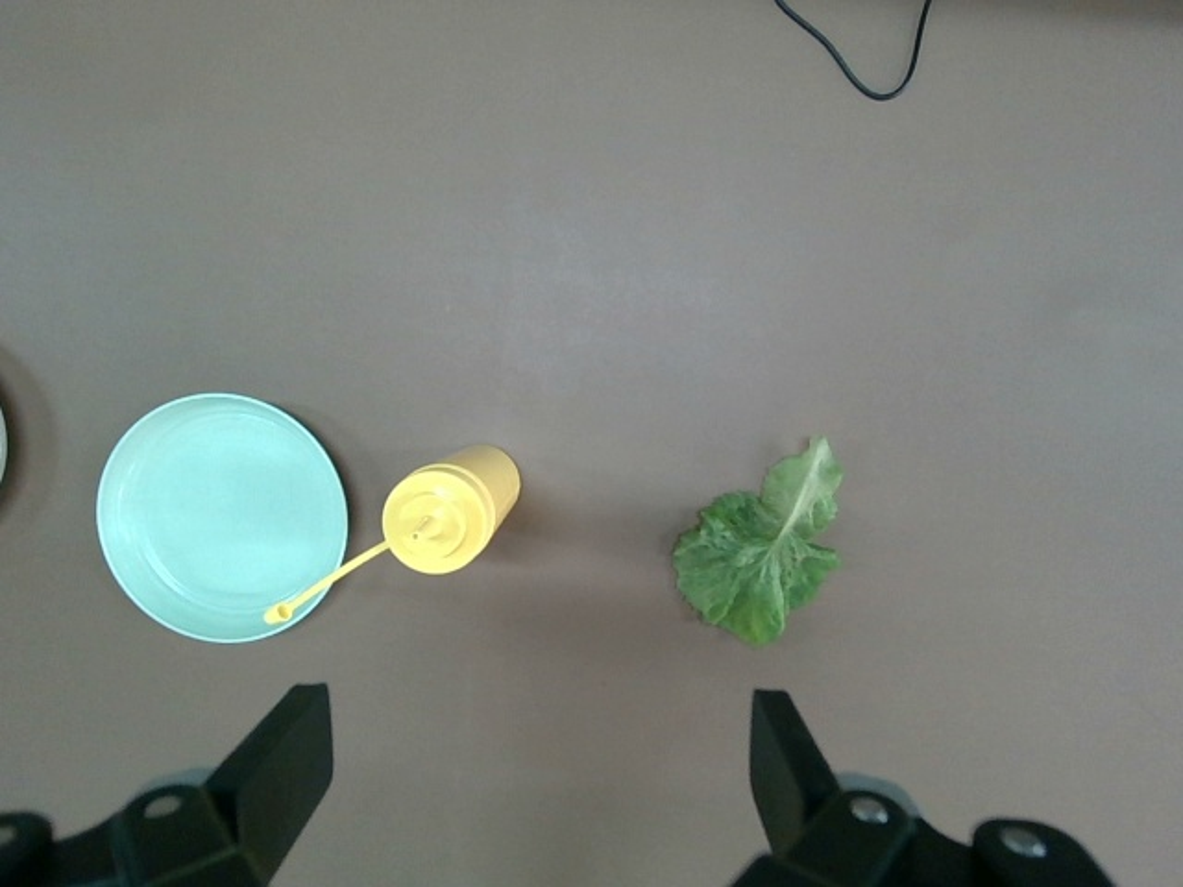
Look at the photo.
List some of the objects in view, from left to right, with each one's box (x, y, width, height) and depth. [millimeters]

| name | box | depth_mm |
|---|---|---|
| light blue plate | [96, 394, 252, 249] | 576 |
| yellow squeeze bottle | [383, 445, 138, 130] | 406 |
| green lettuce leaf | [673, 438, 170, 207] | 564 |

